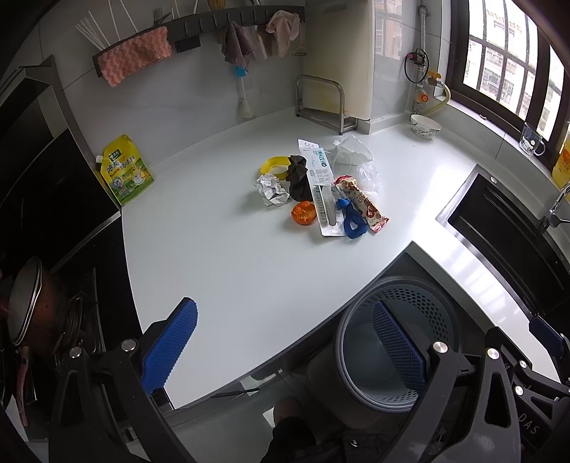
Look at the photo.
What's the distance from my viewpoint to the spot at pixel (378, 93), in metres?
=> 0.517 m
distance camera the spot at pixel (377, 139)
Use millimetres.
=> 588 mm
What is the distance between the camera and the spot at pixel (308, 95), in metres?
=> 0.616 m
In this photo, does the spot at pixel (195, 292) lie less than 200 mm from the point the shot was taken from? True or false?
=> false
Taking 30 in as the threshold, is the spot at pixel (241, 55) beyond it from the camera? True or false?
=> false
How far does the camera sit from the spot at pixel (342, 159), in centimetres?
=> 49.2 cm
